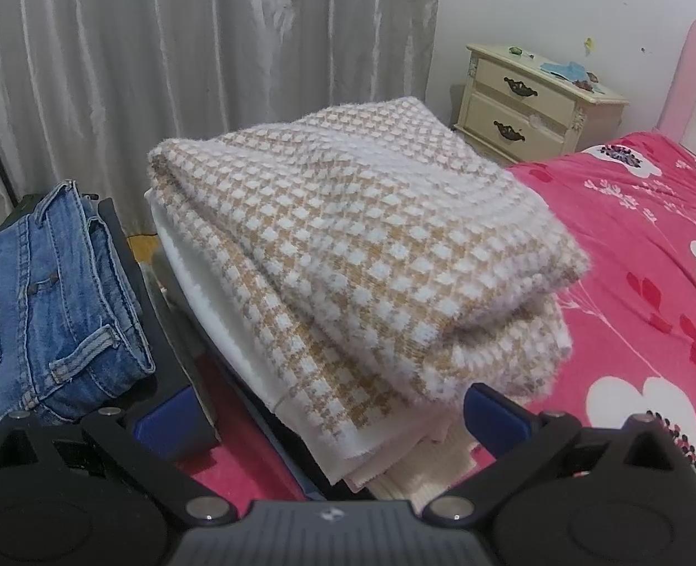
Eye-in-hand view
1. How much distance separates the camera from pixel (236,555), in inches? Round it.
2in.
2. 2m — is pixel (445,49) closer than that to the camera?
Yes.
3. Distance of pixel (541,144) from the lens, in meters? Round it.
1.27m.
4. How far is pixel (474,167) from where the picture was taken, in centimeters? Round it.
30cm.
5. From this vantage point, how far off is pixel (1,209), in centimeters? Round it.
87cm.
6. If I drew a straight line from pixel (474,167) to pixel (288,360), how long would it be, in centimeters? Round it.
20cm.
